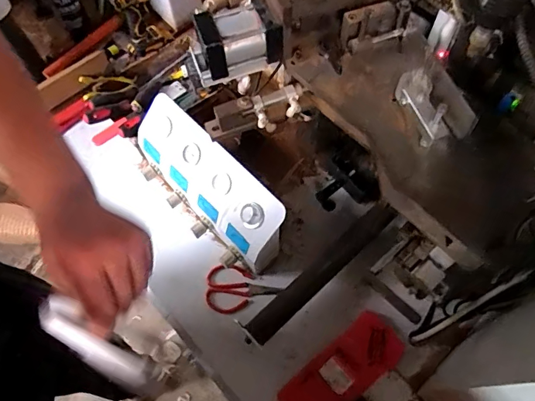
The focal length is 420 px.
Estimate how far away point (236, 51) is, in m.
0.627
